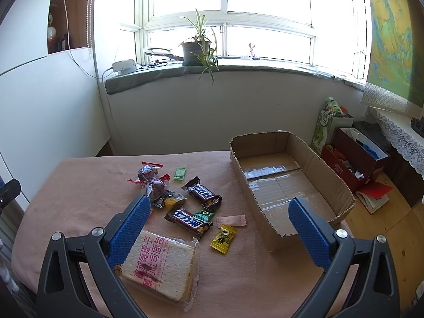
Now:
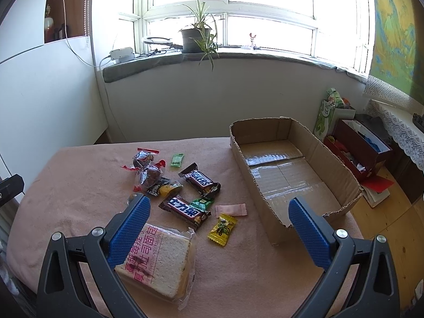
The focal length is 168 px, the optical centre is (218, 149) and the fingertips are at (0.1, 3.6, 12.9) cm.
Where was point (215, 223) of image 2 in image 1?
[217, 232]
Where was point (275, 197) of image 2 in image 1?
[272, 208]
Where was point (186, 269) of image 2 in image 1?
[191, 275]
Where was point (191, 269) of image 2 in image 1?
[195, 275]
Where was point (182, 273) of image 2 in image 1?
[187, 278]
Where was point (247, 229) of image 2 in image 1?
[246, 238]
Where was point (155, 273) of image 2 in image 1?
[162, 279]
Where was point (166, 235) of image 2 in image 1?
[172, 244]
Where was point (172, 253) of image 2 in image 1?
[178, 260]
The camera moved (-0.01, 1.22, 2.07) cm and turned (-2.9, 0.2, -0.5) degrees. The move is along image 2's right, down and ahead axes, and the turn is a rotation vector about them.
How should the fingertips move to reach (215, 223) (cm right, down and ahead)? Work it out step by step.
Same point in image 1: (217, 232)
Lens distortion: small
With the camera's turn undone = (217, 232) rotated by (2.9, -0.2, 0.5) degrees = (216, 222)
Shift in x = 216 - 215 = 1 px, too small to triangulate
Depth ≈ 23.9 cm
Right of the camera ≈ -0.4 cm
Down from the camera ≈ 11.3 cm
Offset = (right, down, depth) - fingertips = (-0.4, 11.3, 23.9) - (0.1, 3.6, 12.9) = (-0.5, 7.7, 11.0) cm
Between the fingers? no
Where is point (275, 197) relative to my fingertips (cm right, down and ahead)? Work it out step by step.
Same point in image 1: (272, 208)
Lens distortion: small
With the camera's turn undone = (272, 208) rotated by (2.9, -0.2, 0.5) degrees = (270, 199)
Shift in x = 270 - 275 = -5 px, too small to triangulate
Depth ≈ 26.6 cm
Right of the camera ≈ 9.7 cm
Down from the camera ≈ 8.2 cm
Offset = (right, down, depth) - fingertips = (9.7, 8.2, 26.6) - (0.1, 3.6, 12.9) = (9.6, 4.6, 13.7) cm
Between the fingers? no
